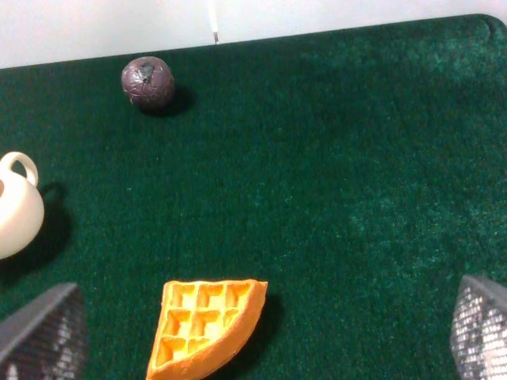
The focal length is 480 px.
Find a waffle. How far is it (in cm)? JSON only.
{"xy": [208, 318], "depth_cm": 37.3}
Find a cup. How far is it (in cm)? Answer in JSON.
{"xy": [21, 205], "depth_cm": 43.6}
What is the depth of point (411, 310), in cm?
39.6
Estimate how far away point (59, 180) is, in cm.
51.7
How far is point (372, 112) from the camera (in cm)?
55.1
